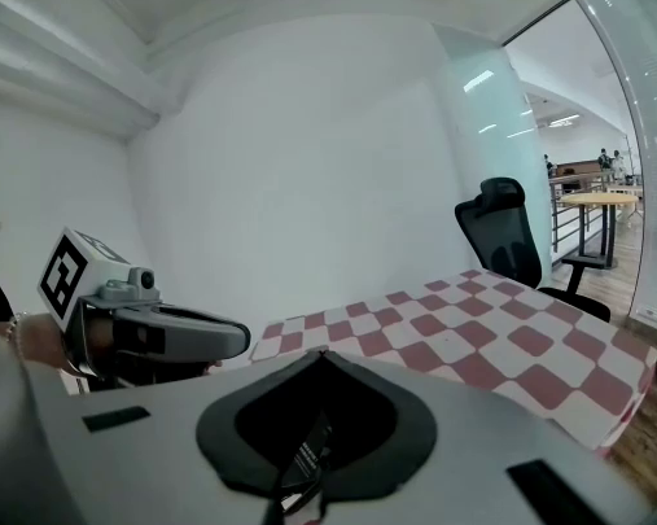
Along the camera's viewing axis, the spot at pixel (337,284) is 120.8 centimetres out.
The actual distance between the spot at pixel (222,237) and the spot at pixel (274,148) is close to 61.5 centimetres.
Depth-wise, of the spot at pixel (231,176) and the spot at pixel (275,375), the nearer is the spot at pixel (275,375).
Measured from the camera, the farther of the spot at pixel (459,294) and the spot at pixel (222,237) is the spot at pixel (222,237).
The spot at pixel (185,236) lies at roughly 106.2 centimetres from the camera.
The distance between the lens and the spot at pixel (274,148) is 99.3 centimetres.
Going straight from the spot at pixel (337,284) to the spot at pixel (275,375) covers 113.7 centimetres.
